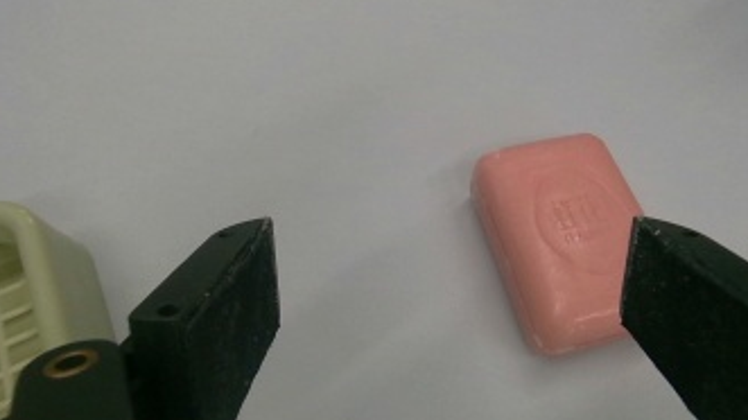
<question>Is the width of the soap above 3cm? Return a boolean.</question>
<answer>True</answer>
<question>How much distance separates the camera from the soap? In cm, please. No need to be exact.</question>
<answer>17</answer>
